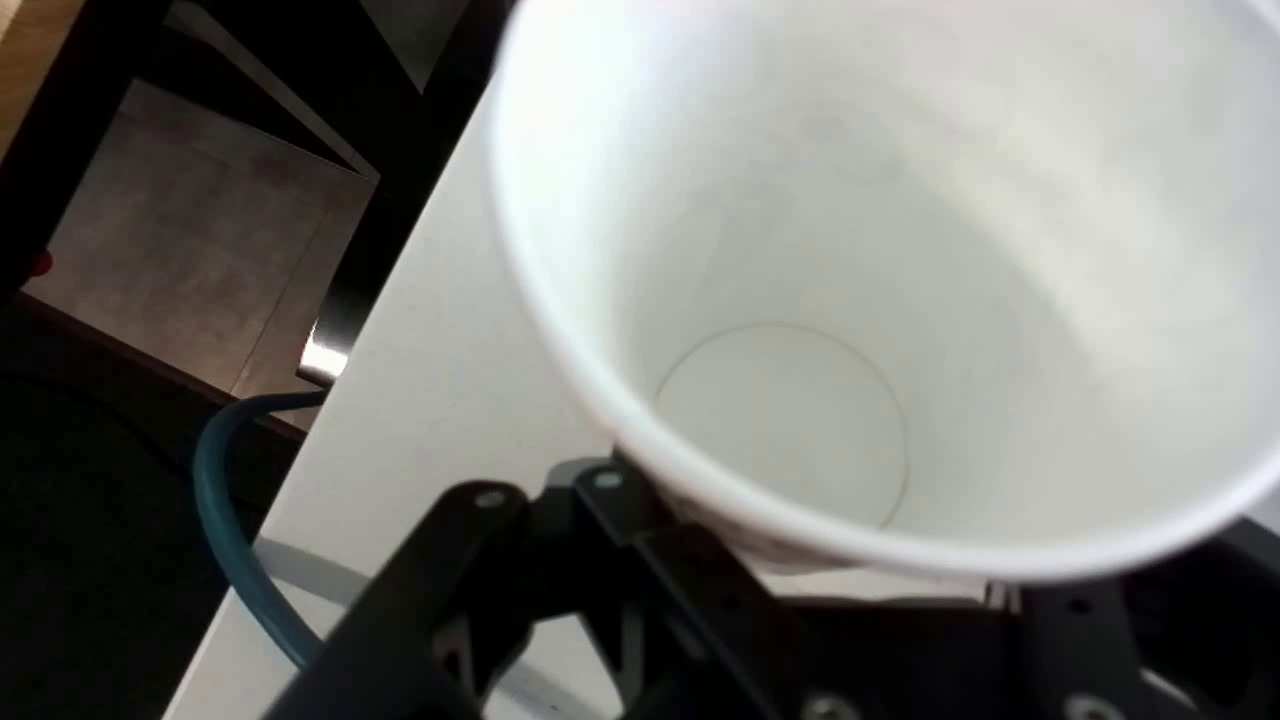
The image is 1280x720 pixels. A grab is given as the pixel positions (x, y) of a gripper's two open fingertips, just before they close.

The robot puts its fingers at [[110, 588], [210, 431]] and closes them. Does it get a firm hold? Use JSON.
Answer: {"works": false, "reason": "misses"}

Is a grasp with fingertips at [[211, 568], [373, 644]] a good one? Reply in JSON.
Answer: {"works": false, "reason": "slips"}

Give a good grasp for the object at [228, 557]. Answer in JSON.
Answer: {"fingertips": [[229, 626], [299, 541]]}

